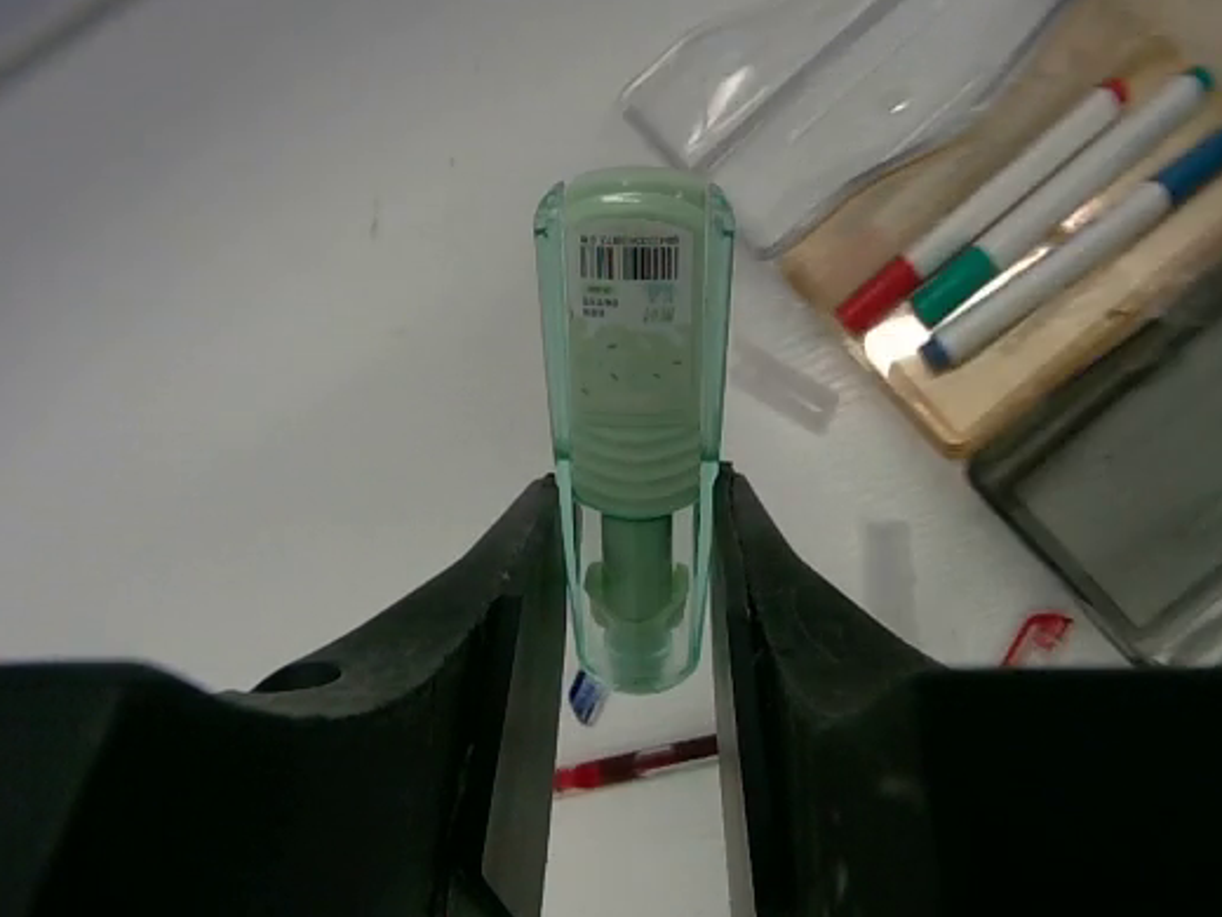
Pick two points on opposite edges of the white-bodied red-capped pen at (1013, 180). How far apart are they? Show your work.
Physical size ≈ 12.2 cm
Edges: (844, 325), (1125, 86)
Apparent size = √((1125 - 844)² + (325 - 86)²) = 369 px
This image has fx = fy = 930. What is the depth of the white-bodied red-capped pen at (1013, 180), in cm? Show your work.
Distance from the camera = focal length · physical size / apparent size = 930 · 12.2 / 369 = 30.7 cm
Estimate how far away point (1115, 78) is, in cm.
31.3
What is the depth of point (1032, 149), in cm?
31.0
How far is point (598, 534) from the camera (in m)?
0.139
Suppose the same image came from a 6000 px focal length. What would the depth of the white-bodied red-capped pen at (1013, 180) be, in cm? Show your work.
Distance from the camera = focal length · physical size / apparent size = 6000 · 12.2 / 369 = 198.4 cm
